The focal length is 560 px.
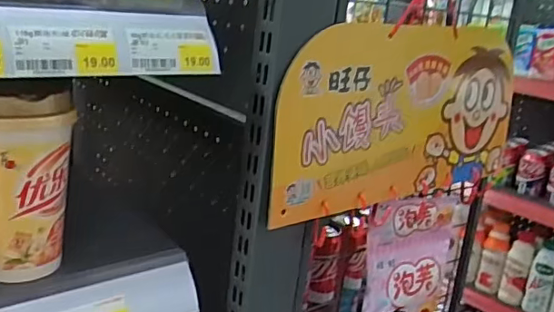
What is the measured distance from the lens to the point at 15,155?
378mm

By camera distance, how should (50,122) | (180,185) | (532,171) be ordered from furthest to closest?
(532,171) → (180,185) → (50,122)

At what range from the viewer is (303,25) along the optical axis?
435 mm

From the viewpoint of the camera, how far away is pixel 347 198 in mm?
510

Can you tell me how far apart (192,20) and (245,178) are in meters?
0.143

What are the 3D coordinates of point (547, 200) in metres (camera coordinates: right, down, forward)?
(0.659, 0.110, 1.365)

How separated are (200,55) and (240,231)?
0.170 m

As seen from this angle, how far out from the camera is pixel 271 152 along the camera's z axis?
0.448 meters

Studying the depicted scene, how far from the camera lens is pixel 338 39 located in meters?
0.457

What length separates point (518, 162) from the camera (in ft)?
4.636

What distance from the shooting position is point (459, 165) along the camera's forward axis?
616 mm

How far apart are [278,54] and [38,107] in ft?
0.581

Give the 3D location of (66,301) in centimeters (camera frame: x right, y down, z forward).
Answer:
(-15.2, 10.6, 40.6)

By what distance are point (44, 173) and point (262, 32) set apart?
19.2cm

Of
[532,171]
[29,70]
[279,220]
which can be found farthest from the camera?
[532,171]

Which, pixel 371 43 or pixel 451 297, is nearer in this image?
pixel 371 43

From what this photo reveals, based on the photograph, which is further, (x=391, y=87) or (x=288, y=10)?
(x=391, y=87)

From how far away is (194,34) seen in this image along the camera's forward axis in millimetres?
387

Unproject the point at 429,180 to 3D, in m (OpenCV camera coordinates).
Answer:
(0.159, 0.026, 0.586)

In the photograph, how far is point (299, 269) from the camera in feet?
1.712

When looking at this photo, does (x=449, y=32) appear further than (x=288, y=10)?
Yes

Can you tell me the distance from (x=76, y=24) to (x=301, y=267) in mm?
296

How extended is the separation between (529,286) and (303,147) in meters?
1.221
